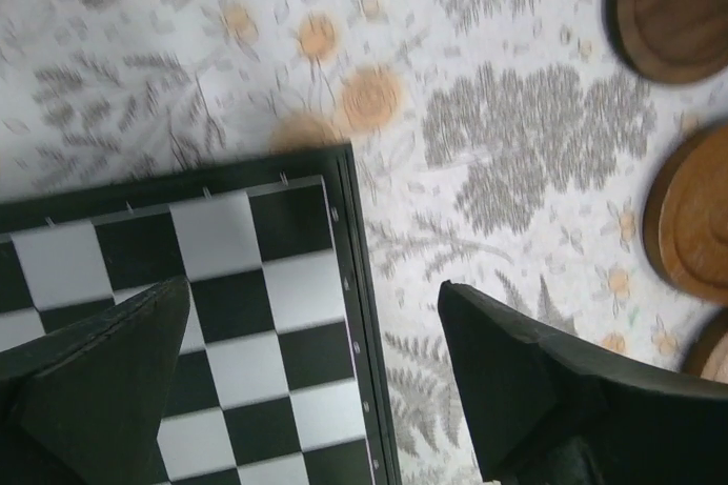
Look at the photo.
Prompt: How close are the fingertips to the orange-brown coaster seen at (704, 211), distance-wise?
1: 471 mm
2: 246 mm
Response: 2

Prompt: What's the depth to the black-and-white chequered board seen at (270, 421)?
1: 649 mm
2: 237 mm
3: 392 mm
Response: 2

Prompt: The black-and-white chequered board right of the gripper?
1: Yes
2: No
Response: 2

